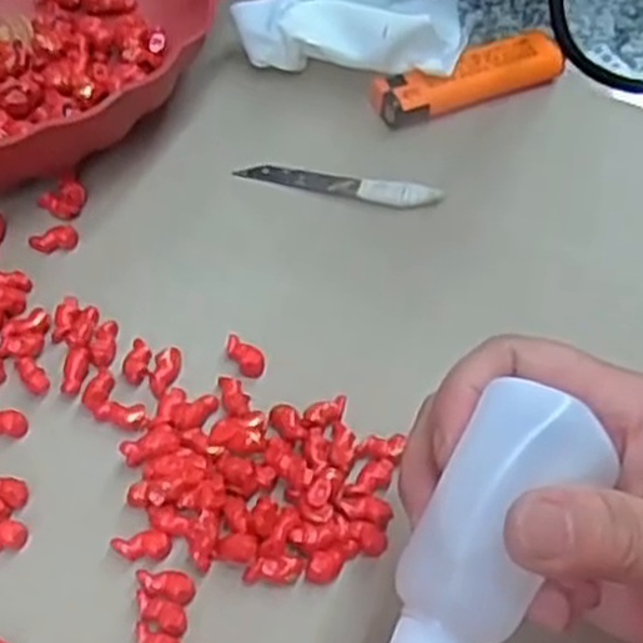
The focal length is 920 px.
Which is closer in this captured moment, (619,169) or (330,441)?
(330,441)

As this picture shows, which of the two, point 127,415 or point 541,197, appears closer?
point 127,415

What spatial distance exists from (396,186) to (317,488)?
14.3 cm

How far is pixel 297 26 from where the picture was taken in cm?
40.5

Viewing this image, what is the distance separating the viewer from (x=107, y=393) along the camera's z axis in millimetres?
310

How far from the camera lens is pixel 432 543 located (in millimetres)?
218

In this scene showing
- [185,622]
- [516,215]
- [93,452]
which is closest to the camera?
[185,622]

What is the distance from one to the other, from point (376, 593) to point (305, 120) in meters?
0.215

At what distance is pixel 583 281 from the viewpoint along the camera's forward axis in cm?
36.8

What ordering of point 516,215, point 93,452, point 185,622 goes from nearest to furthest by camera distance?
1. point 185,622
2. point 93,452
3. point 516,215

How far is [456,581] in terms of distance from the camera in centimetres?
21.3

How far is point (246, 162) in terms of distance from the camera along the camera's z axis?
1.286 ft

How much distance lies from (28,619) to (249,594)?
0.223ft

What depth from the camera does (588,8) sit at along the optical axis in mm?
478

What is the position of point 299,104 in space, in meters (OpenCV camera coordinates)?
(-0.011, -0.094, 0.416)

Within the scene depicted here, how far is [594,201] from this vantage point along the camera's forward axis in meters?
0.387

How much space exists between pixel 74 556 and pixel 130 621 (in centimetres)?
2.8

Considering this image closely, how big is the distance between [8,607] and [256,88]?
255 millimetres

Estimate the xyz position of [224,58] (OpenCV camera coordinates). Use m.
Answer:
(-0.047, -0.122, 0.442)

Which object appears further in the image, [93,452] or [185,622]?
[93,452]

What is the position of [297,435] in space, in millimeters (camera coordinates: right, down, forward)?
(-8, 37, 299)

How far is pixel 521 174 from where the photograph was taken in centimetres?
39.3

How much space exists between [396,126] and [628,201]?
0.319ft
